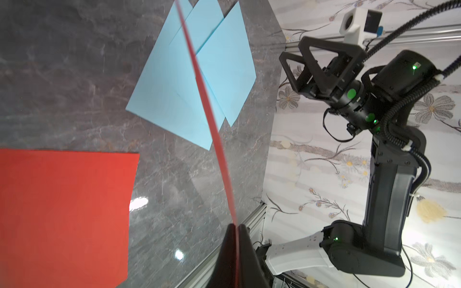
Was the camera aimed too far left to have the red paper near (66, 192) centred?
no
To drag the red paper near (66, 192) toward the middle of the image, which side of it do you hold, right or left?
right
